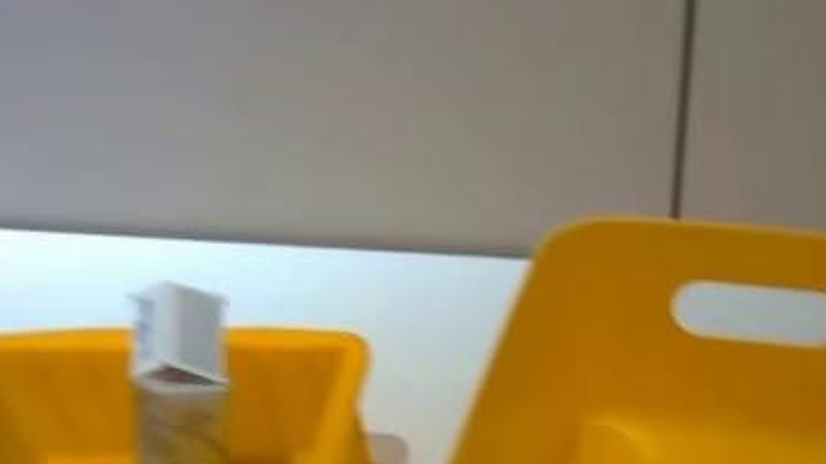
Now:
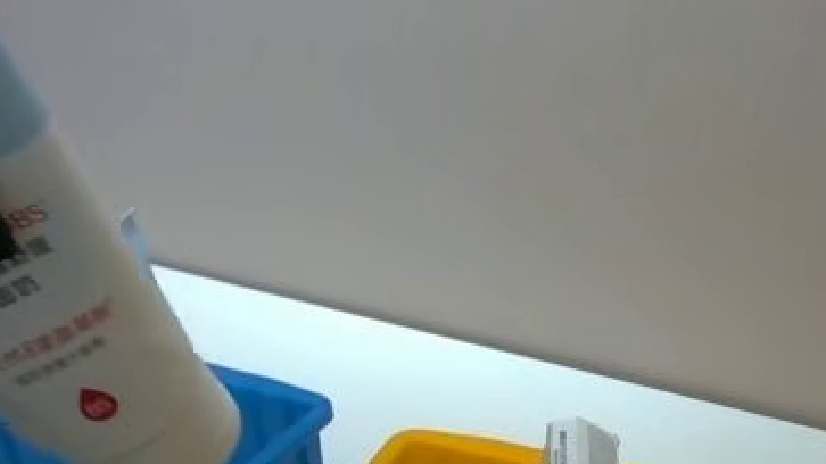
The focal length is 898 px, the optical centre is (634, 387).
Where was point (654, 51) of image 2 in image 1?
out of view
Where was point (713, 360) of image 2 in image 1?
[365, 205]
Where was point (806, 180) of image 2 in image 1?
out of view
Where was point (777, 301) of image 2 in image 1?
[413, 128]
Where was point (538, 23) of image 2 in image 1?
out of view
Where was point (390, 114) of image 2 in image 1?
out of view
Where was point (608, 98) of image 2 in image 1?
out of view
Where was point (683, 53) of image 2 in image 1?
out of view
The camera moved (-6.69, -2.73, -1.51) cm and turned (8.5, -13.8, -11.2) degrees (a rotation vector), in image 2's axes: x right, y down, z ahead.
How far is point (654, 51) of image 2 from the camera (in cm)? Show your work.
Same point in image 1: out of view, so can't triangulate
Depth by eye ≈ 51.4 cm
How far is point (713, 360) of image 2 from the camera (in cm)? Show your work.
Same point in image 1: (365, 205)
Lens distortion: small
Without the rotation = (365, 205) rotated by (-8.5, 13.8, 11.2) degrees = (616, 319)
Parallax in x = 616 - 713 = -97 px
Pixels from centre = 616 - 634 = -18 px
Depth = (focal length * move right - pixels from centre * move ahead) / parallax = (898 * (-6.69) - (-18) * (-1.51)) / (-97) = (-6007.62 - 27.18) / (-97) = -6034.8 / (-97) = 62.2 cm
